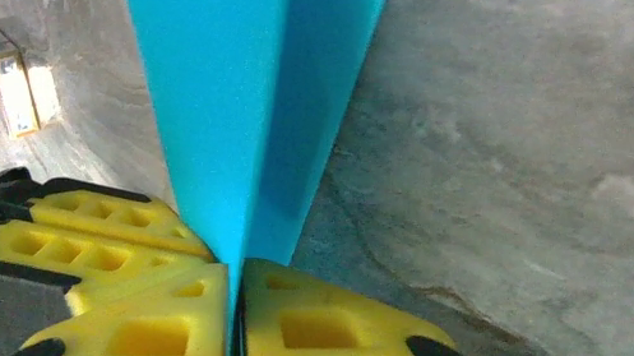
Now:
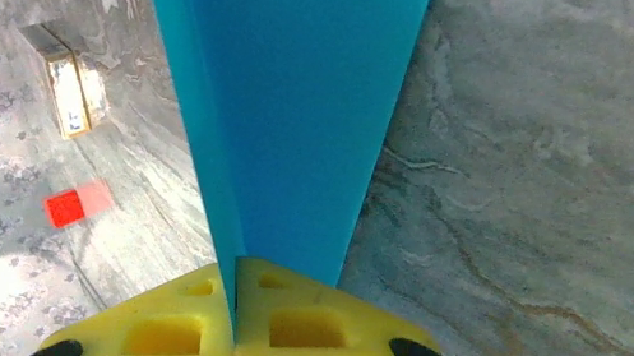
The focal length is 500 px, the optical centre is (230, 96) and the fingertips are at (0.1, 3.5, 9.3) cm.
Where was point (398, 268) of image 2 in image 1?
[306, 257]
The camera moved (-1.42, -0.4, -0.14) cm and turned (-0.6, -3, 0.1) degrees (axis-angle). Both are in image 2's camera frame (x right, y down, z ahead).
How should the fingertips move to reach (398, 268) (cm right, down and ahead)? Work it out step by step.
Same point in image 1: (306, 257)
Lens distortion: small
Without the rotation = (306, 257) rotated by (0.6, 3, -0.1) degrees = (333, 253)
Disparity in x = 333 - 398 = -65 px
Pixels from centre = 333 - 230 = 103 px
Depth = (focal length × move right - pixels from centre × move ahead) / disparity = (500 × (-1.42) - 103 × (-0.14)) / (-65) = (-710 - (-14.42)) / (-65) = -695.58 / (-65) = 10.7 cm
Right of the camera = (x - centre x) × depth / focal length = (398 - 230) × 10.7 / 500 = 3.6 cm
Down from the camera = (y - centre y) × depth / focal length = (268 - 96) × 10.7 / 500 = 3.7 cm
From the fingertips = (right, down, depth) - fingertips = (3.6, 3.7, 10.7) - (0.1, 3.5, 9.3) = (3.5, 0.2, 1.4) cm
Between the fingers? maybe
